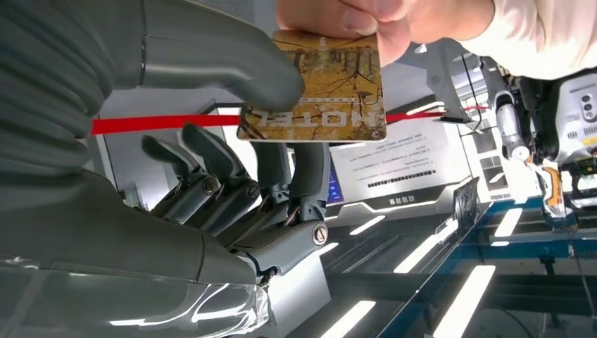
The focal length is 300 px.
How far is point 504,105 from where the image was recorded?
159.5cm

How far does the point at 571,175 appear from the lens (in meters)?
1.578

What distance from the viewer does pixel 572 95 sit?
1424mm

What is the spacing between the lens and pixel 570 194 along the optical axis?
5.140 feet

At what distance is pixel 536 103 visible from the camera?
1.563 meters

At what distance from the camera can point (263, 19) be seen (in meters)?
1.507

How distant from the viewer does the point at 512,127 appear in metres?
1.582
